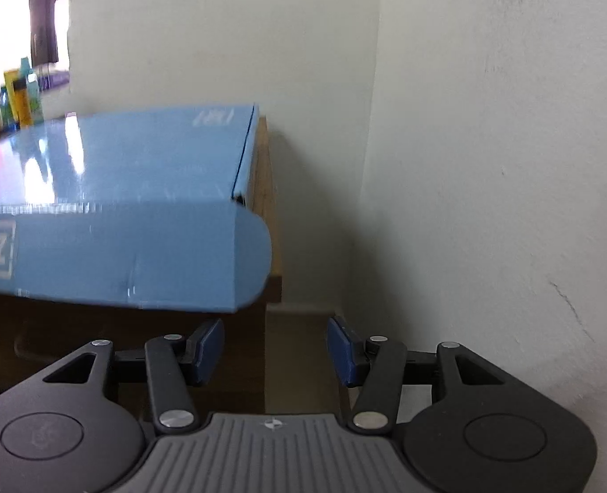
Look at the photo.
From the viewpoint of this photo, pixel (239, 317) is 0.22 metres away.
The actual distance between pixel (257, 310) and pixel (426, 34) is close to 0.37 metres.
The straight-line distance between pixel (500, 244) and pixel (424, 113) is 0.20 metres.
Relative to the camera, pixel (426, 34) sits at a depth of 0.32 metres.
